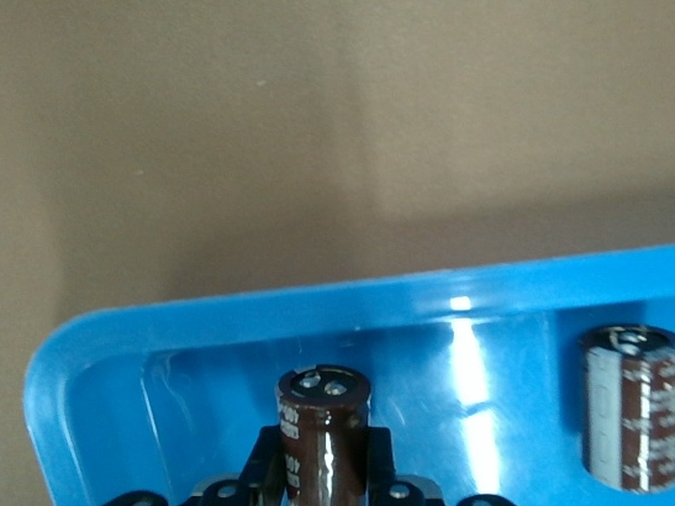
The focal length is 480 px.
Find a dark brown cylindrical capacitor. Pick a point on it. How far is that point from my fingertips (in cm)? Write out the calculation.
Where the fingertips would meet: pixel (324, 473), depth ≈ 16.4 cm
Dark brown cylindrical capacitor: pixel (634, 444), depth ≈ 14.5 cm
Ahead = object depth − fingertip depth = 14.5 − 16.4 = -1.9 cm
Right of the fingertips ≈ 9.6 cm
Down from the fingertips ≈ -1.6 cm
Total distance = √(ahead² + right² + down²) = √((-1.9)² + 9.6² + (-1.6)²) = 9.9 cm
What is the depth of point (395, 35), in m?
0.14
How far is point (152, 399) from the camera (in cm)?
17.7
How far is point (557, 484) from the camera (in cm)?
18.2
